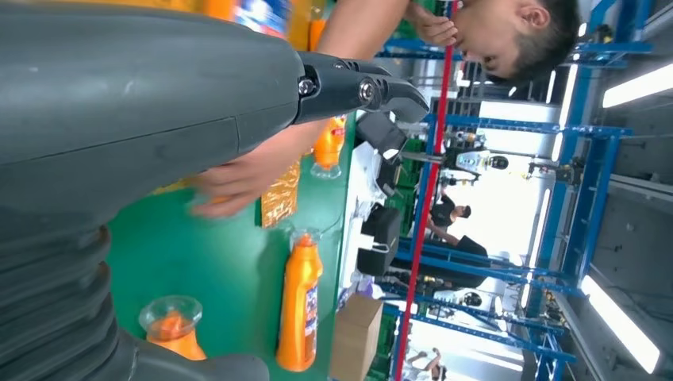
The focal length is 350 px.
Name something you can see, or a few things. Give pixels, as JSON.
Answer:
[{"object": "mid-table bottle", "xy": [301, 298]}]

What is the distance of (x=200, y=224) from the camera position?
45.5 centimetres
